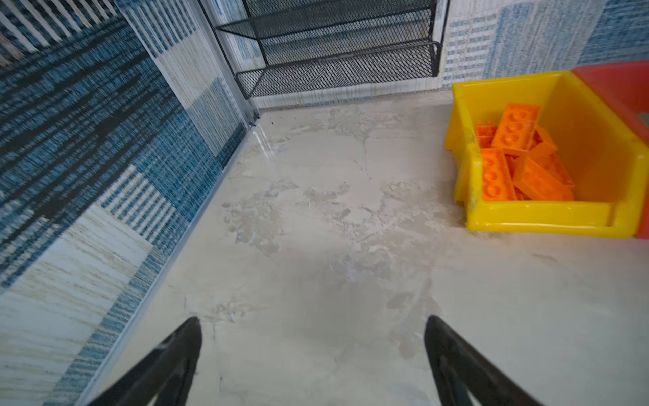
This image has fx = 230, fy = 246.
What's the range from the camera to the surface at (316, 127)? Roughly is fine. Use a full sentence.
From the viewpoint of this photo, the surface at (316, 127) is 46 centimetres away.

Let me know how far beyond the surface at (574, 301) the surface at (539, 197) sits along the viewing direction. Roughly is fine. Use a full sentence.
The difference in camera distance, the surface at (539, 197) minus the surface at (574, 301), is 3 centimetres.

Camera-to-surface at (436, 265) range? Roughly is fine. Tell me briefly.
The depth of the surface at (436, 265) is 24 centimetres.

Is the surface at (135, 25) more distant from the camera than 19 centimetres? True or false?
True.

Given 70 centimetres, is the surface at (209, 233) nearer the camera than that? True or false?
True.

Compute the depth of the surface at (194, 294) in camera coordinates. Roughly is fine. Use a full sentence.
In this image, the depth of the surface at (194, 294) is roughly 29 centimetres.

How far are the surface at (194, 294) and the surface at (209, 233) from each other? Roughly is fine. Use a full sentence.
The Euclidean distance from the surface at (194, 294) to the surface at (209, 233) measures 9 centimetres.

